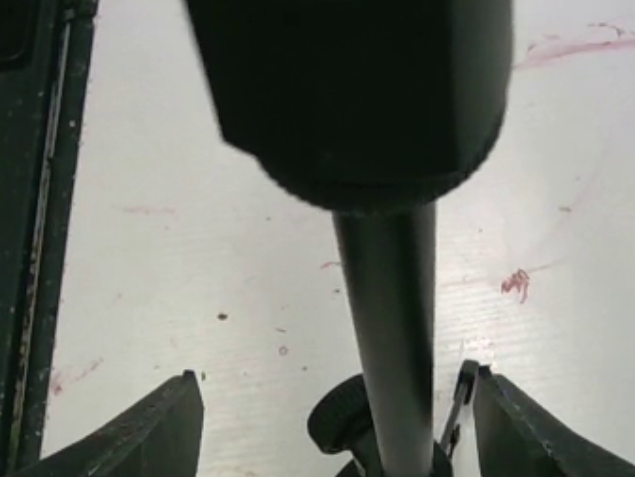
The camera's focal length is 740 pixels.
(1) Give me the direct distance from point column 620, row 193 to point column 285, row 436. (in millimeters) Leave out the unit.
Solution: 208
(2) how far between point column 468, row 417 and point column 110, row 14
(in millimeters) Leave out the unit.
Solution: 350
(3) Point column 334, row 370 and point column 615, row 97: which one is nearer to the camera?
Solution: point column 334, row 370
